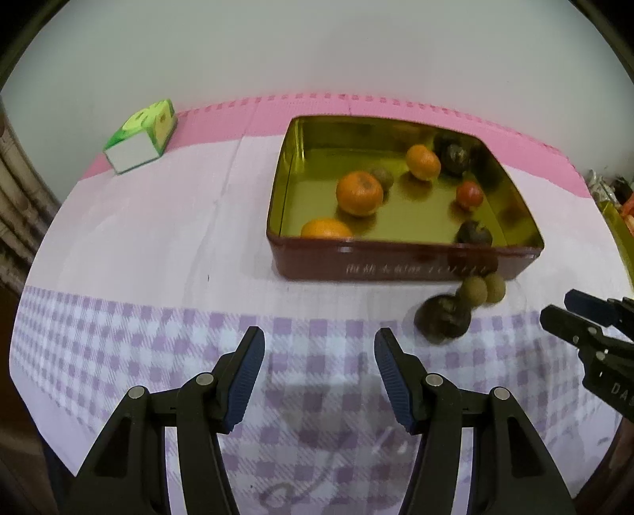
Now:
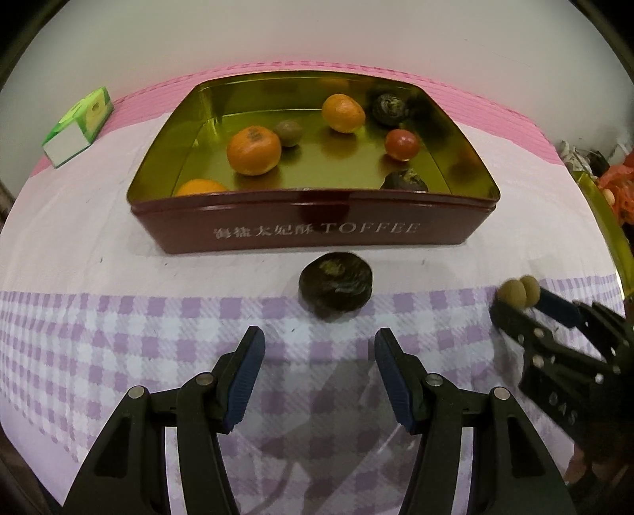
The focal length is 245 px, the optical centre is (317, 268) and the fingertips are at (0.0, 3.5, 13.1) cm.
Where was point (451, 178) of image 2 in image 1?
[504, 221]
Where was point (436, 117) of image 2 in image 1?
[490, 165]
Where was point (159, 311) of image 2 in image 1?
[287, 330]
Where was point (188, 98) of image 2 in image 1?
[289, 132]
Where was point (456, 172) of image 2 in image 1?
[507, 216]
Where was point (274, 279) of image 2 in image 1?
[387, 306]
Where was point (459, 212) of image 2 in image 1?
[516, 259]
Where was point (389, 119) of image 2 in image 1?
[456, 168]
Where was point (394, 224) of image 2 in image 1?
[471, 268]
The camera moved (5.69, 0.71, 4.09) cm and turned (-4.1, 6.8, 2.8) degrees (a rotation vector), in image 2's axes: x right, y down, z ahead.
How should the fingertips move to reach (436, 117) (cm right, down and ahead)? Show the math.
Same point in image 1: (490, 165)
Lens distortion: too large to triangulate
Estimated depth ≈ 18.1 cm
Right of the camera ≈ 11.3 cm
Down from the camera ≈ -14.4 cm
Offset = (right, down, depth) − fingertips = (11.3, -14.4, 18.1) − (0.0, 3.5, 13.1) = (11.3, -17.9, 5.0) cm
Between the fingers? no
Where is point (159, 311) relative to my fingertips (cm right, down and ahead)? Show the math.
Same point in image 1: (287, 330)
Lens distortion: too large to triangulate
Estimated depth ≈ 12.7 cm
Right of the camera ≈ -9.7 cm
Down from the camera ≈ 2.6 cm
Offset = (right, down, depth) − fingertips = (-9.7, 2.6, 12.7) − (0.0, 3.5, 13.1) = (-9.7, -0.9, -0.4) cm
Between the fingers? no
